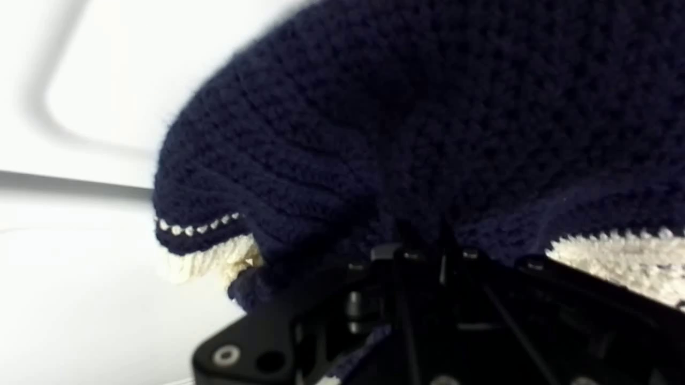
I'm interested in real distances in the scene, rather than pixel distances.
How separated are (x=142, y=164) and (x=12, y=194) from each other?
0.205 ft

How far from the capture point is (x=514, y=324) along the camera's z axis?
8.8 centimetres

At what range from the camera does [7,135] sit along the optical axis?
16.5 centimetres

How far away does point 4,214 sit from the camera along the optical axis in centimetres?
20.5

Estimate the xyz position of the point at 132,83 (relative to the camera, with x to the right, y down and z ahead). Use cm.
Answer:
(-9.0, -4.7, 16.6)

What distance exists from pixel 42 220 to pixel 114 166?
6.0 centimetres

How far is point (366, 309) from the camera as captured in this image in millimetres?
123

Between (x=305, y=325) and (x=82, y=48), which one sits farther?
(x=82, y=48)

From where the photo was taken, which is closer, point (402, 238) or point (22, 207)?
point (402, 238)

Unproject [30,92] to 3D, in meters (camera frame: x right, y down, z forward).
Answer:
(-0.122, -0.040, 0.153)

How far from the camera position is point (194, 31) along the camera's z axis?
156 millimetres

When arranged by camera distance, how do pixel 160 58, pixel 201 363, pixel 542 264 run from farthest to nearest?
1. pixel 160 58
2. pixel 542 264
3. pixel 201 363

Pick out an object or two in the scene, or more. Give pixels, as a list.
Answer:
- blue cloth (497, 117)

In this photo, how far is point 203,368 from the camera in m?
0.081

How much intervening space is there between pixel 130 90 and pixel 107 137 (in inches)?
1.25

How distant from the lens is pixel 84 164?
0.639 feet

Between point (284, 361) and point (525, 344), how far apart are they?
5.1 centimetres

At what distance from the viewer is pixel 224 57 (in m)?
0.169
